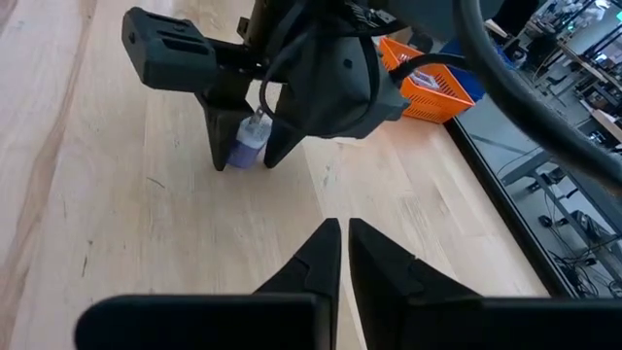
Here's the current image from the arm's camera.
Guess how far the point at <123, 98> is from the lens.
Maybe 0.242 m.
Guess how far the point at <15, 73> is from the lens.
Maybe 0.210 m.
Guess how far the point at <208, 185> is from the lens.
Maybe 0.234 m.
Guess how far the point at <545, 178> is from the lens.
Maybe 2.542 m.
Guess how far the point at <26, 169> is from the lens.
Maybe 0.180 m.
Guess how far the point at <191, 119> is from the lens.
Maybe 0.264 m.
